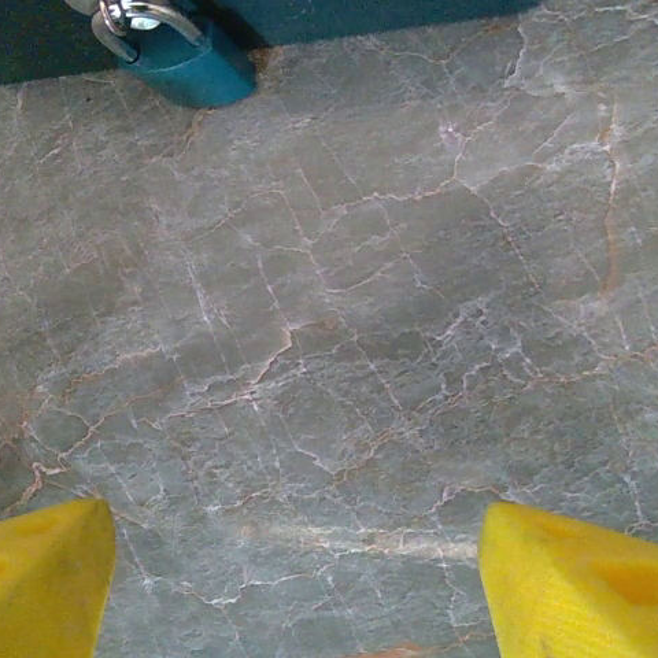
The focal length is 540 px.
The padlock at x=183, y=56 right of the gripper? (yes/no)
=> No.
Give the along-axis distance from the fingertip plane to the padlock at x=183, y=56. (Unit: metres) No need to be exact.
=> 0.06 metres.
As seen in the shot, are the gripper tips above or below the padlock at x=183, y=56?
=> Below.
